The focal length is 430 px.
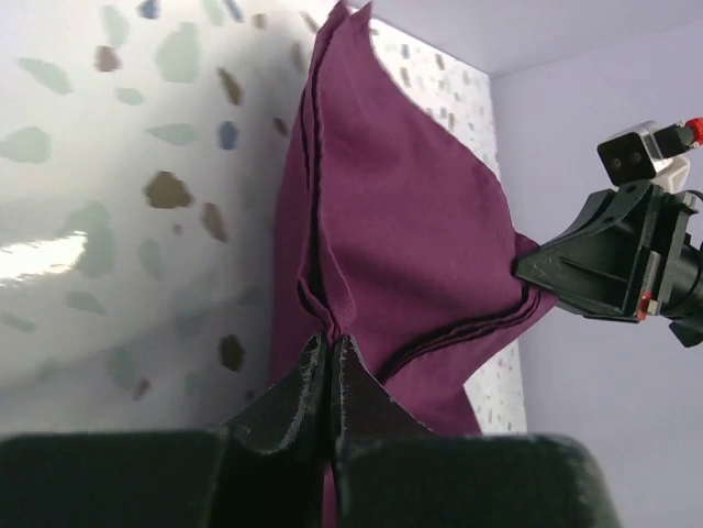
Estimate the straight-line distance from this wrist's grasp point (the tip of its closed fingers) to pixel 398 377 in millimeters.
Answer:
131

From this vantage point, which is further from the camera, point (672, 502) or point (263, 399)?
point (672, 502)

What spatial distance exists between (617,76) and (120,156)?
68.7 cm

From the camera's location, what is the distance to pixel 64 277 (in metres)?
0.149

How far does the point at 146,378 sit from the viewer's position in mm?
172

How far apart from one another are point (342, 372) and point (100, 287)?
108 mm

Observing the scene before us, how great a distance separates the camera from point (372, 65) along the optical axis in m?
0.246

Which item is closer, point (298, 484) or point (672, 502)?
point (298, 484)

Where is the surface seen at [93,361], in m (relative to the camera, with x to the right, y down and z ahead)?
(-0.097, 0.034, 0.156)

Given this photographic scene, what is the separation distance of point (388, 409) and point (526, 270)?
0.766ft

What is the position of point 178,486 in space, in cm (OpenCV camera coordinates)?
(-1.3, 1.6, 3.1)

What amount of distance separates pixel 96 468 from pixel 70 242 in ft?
0.485

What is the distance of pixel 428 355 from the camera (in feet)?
0.896

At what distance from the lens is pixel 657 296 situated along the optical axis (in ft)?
0.941

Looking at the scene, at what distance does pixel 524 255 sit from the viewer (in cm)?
29.4

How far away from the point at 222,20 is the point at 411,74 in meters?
0.239

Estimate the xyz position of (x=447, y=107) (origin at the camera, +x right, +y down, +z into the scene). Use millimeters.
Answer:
(103, -186, 496)

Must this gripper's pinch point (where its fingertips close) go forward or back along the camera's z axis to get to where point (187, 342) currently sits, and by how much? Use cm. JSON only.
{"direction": "forward", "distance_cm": 4.1}

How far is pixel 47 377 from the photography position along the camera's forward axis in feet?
0.468

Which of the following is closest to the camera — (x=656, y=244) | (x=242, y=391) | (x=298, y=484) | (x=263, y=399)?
(x=298, y=484)

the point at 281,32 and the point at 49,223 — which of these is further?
the point at 281,32

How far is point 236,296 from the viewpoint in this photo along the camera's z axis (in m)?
0.214

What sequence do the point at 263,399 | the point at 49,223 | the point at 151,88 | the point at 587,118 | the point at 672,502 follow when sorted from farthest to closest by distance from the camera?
the point at 672,502 > the point at 587,118 > the point at 151,88 > the point at 49,223 > the point at 263,399

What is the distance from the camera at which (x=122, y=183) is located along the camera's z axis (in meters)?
0.168

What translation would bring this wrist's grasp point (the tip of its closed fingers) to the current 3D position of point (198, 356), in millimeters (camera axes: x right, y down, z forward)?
(-65, 16, 45)

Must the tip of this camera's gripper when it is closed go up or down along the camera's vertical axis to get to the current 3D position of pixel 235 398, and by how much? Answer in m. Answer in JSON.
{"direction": "down", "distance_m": 0.040}

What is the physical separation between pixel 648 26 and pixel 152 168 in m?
0.660
